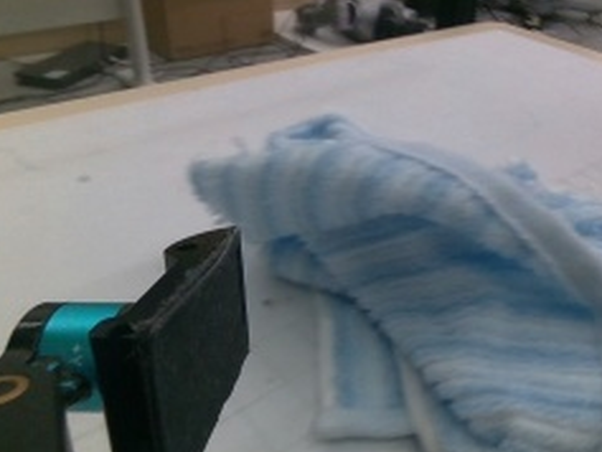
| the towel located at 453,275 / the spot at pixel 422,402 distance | 1.8 in |
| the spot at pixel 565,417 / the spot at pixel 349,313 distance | 4.0 in |
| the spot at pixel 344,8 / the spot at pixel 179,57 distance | 29.6 in |
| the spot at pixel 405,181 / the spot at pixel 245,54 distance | 91.1 in |
